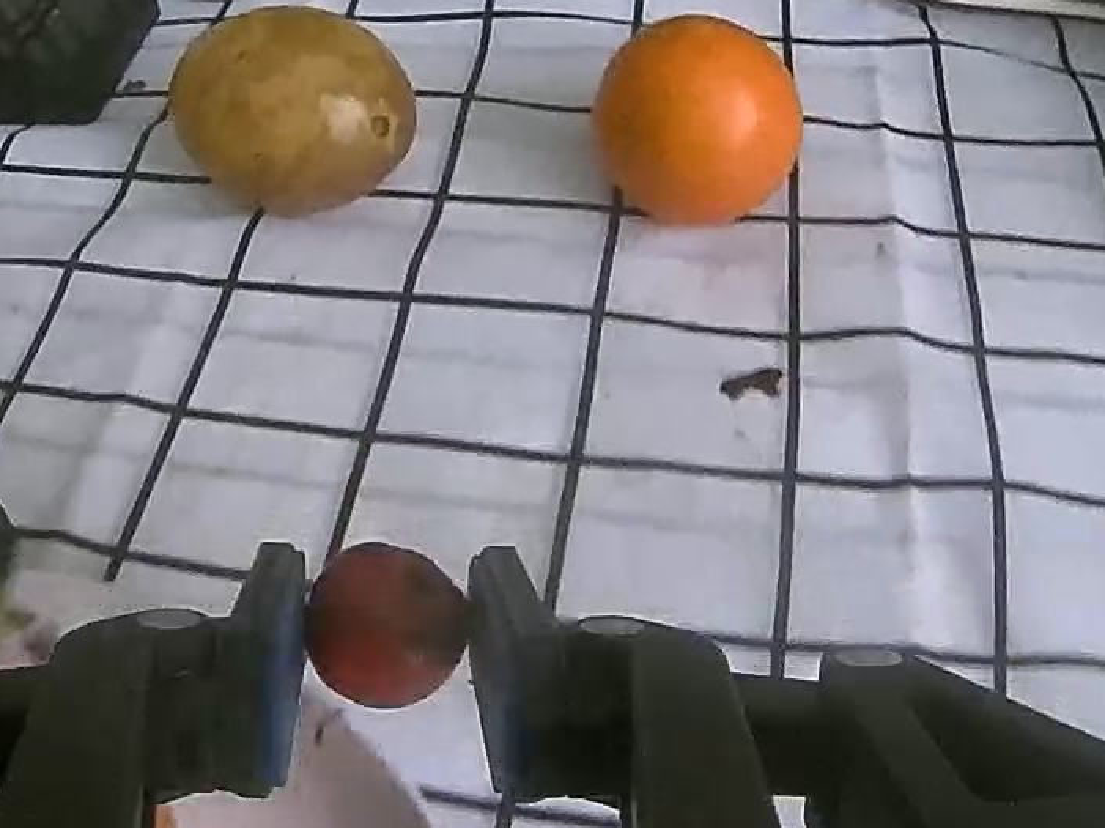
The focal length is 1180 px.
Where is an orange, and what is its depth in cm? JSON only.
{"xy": [698, 120], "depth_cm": 26.7}
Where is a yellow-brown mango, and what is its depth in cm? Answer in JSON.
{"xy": [293, 112], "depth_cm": 28.4}
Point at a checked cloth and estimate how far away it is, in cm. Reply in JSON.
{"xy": [718, 424], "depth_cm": 25.2}
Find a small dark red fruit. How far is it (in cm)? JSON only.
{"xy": [388, 624], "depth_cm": 13.2}
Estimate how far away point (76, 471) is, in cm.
26.8
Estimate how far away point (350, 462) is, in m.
0.261
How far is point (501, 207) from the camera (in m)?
0.308
